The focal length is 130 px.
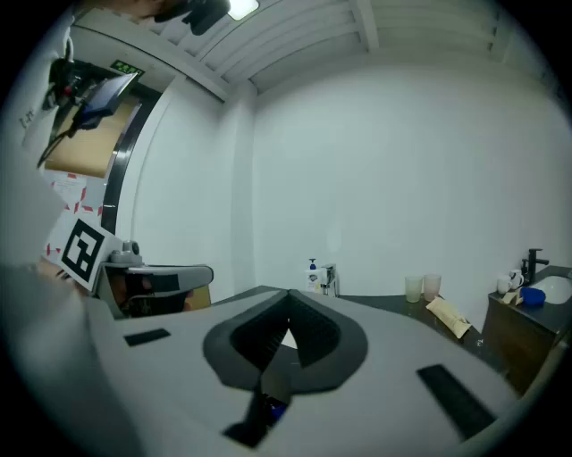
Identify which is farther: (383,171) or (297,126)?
(297,126)

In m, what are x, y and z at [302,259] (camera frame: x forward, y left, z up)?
(0.776, -0.084, -0.193)

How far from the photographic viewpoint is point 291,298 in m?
0.10

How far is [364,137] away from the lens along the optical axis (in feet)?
2.12

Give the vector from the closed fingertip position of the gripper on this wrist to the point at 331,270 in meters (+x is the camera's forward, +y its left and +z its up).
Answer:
(0.506, -0.212, -0.156)

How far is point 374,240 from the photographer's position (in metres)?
0.60

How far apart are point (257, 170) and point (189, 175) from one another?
1.797ft

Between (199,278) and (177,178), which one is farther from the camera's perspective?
(177,178)

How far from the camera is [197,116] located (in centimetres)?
88.3

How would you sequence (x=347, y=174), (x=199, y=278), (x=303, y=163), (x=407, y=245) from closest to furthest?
(x=199, y=278) < (x=407, y=245) < (x=347, y=174) < (x=303, y=163)

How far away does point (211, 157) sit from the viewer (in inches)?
39.55

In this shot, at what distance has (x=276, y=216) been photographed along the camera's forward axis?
88.4 cm

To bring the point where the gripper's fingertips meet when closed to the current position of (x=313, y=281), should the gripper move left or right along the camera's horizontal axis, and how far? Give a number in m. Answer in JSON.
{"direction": "right", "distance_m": 0.133}

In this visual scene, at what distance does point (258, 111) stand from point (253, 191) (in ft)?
2.93

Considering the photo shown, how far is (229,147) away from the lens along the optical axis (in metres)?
0.90

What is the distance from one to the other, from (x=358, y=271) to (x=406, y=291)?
244 mm

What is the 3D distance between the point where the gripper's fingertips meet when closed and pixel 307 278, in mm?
601

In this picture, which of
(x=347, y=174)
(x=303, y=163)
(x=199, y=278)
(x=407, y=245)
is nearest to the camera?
(x=199, y=278)

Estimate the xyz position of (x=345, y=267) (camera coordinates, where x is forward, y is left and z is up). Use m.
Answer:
(0.660, -0.299, -0.215)

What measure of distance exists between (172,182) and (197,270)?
3.327 feet

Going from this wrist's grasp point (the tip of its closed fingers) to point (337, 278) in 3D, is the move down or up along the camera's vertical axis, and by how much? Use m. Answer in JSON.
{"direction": "down", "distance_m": 0.229}

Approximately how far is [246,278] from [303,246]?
1.443 ft

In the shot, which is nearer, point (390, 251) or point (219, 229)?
point (390, 251)

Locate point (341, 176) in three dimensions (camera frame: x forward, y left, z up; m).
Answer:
(0.702, -0.301, 0.282)

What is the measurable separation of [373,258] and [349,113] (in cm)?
90.7

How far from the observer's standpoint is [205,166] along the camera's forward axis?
0.98 meters

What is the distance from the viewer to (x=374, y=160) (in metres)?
0.62
